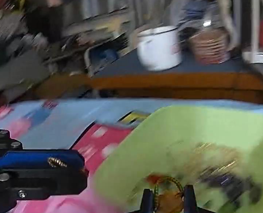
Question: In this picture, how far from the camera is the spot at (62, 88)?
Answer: Somewhere near 163.6 centimeters.

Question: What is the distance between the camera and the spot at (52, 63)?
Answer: Roughly 198.3 centimeters.

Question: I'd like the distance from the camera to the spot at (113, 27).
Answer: Close to 120.3 centimeters.

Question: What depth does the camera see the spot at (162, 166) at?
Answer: Approximately 27.0 centimeters.

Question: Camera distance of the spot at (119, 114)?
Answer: Estimated at 44.3 centimeters.

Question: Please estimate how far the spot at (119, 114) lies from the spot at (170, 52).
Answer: About 17.3 centimeters apart.

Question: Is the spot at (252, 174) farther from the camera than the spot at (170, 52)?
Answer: Nope

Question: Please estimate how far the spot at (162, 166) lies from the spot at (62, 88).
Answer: 149.2 centimeters

